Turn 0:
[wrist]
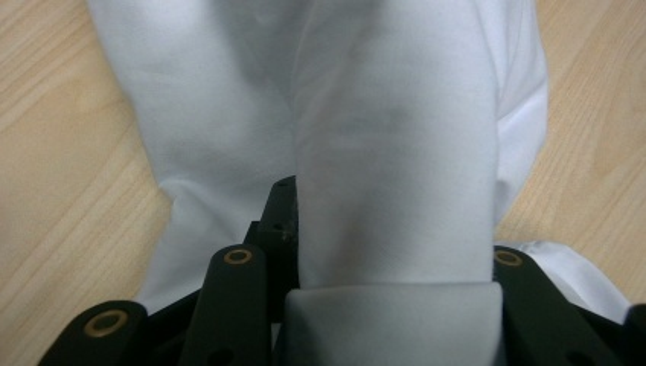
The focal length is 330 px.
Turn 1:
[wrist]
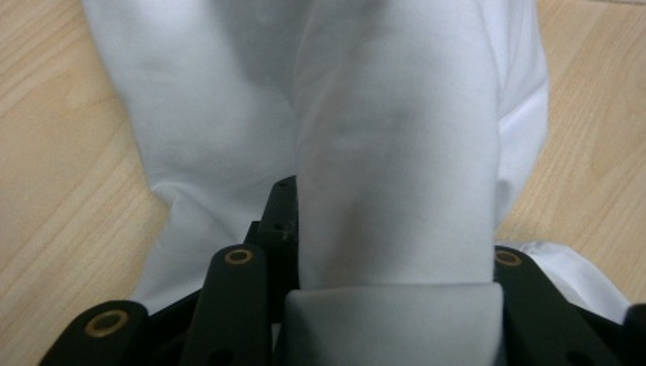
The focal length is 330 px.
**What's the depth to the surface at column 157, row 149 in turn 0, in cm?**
The camera is separated from the surface at column 157, row 149 in turn 0 by 11 cm.

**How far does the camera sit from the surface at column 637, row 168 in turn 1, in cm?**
The surface at column 637, row 168 in turn 1 is at a depth of 15 cm.

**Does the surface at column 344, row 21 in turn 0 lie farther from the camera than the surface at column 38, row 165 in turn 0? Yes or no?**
No.

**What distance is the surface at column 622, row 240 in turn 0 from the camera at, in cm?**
Looking through the camera, the surface at column 622, row 240 in turn 0 is about 14 cm away.

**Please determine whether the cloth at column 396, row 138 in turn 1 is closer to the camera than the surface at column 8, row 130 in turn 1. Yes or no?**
Yes.

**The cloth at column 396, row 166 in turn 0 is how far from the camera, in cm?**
Measured from the camera, the cloth at column 396, row 166 in turn 0 is 6 cm away.

